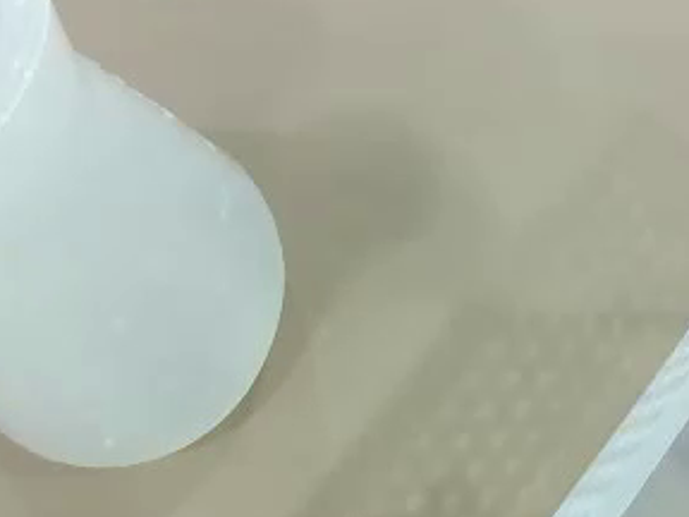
| pixel (x=551, y=403) z distance from camera | 26.0 cm |
| range to pixel (x=51, y=427) | 22.1 cm |
| pixel (x=446, y=262) ↔ pixel (x=666, y=207) distance | 7.9 cm |
| measured depth of pixel (x=242, y=108) | 28.3 cm |
